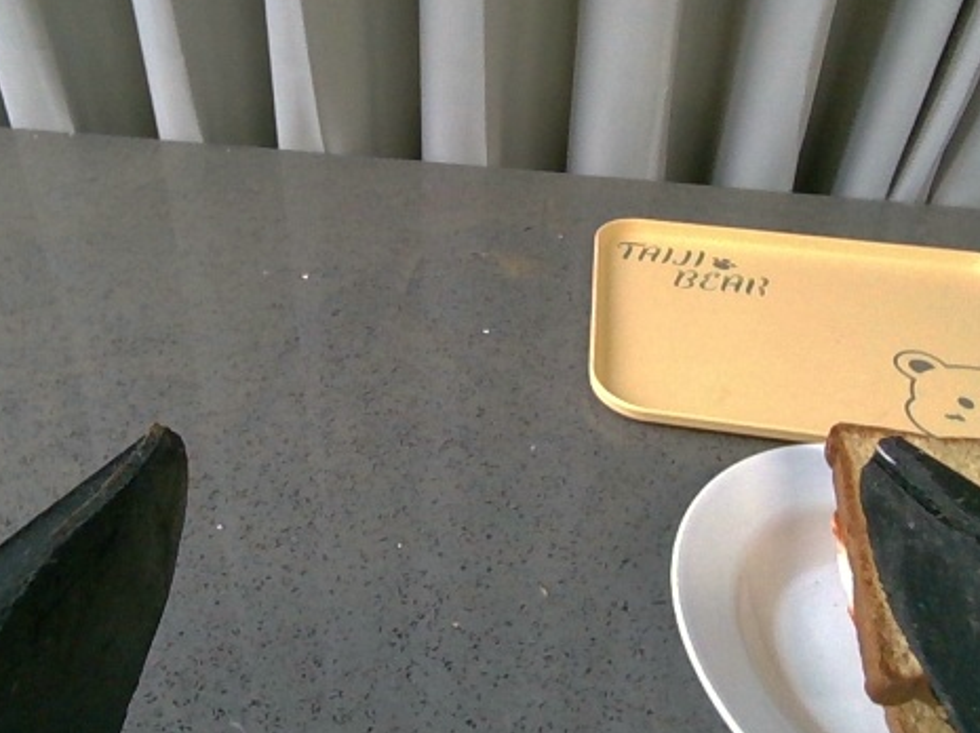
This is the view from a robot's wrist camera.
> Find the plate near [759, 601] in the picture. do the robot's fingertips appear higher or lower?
The robot's fingertips are higher in the picture.
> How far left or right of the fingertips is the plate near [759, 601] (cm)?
Approximately 12.8 cm to the right.
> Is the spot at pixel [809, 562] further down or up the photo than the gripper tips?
In the photo, the spot at pixel [809, 562] appears further down.
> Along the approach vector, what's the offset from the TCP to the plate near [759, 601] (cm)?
Roughly 16.5 cm.
